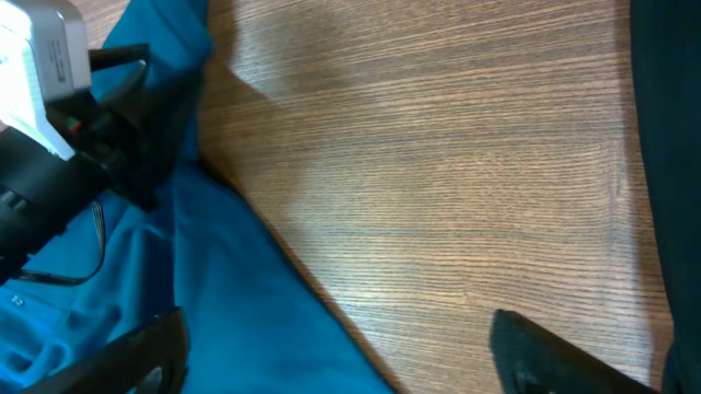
* **distance camera to point (433, 132):** 21.5 cm
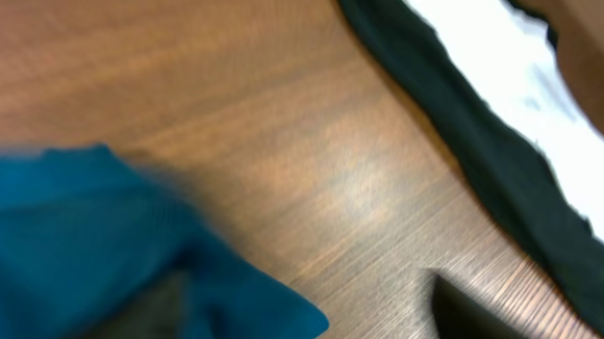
* **distance camera to point (49, 281):** 19.5 cm
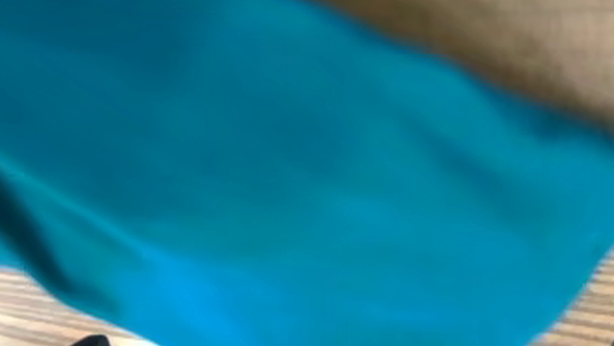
* **distance camera to point (134, 139):** 26.8 cm
